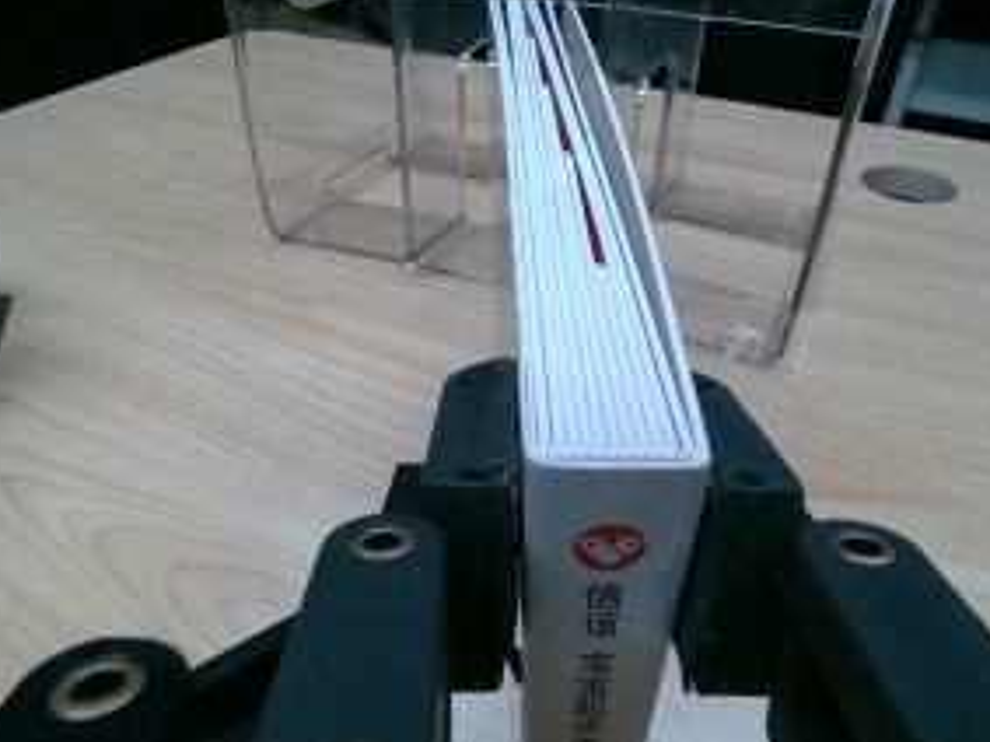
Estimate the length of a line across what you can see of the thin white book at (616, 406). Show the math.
Real size ≈ 1.8 cm
Opposite edges: (524, 410), (699, 403)
Apparent size = √((699 - 524)² + (410 - 403)²) = 175 px
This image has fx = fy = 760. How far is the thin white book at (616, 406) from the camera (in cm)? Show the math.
Distance = focal length · real size / apparent size = 760 · 1.8 / 175 = 7.8 cm
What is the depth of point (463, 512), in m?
0.076
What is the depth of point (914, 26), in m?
1.532
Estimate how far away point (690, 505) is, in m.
0.076
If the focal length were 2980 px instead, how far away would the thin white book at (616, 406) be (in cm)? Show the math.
Distance = focal length · real size / apparent size = 2980 · 1.8 / 175 = 30.7 cm
